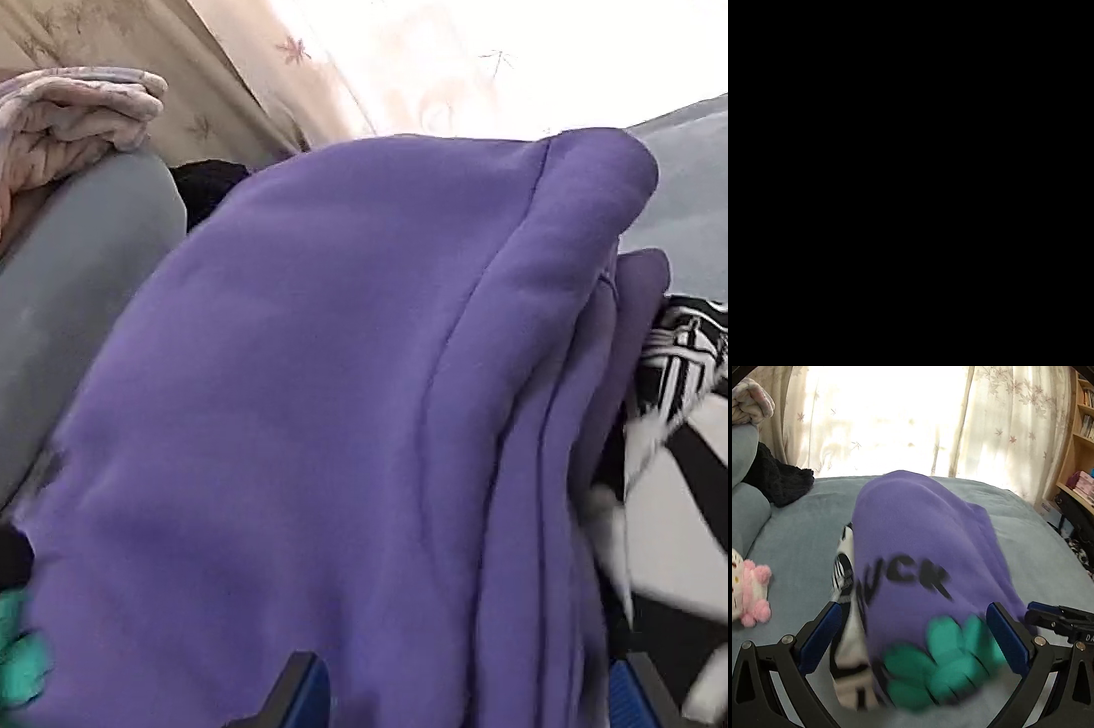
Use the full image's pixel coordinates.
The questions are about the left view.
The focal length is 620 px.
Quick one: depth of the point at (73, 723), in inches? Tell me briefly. The z-distance from the camera to the point at (73, 723) is 4.7 in.
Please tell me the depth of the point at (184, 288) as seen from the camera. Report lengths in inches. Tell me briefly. The distance from the camera to the point at (184, 288) is 8.8 in.
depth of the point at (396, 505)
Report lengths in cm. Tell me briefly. The estimated depth of the point at (396, 505) from the camera is 14.1 cm.
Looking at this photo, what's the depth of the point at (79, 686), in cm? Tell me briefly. The point at (79, 686) appears at a camera distance of 12.7 cm.
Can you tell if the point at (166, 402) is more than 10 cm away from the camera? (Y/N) Y
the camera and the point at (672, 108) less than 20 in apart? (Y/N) N
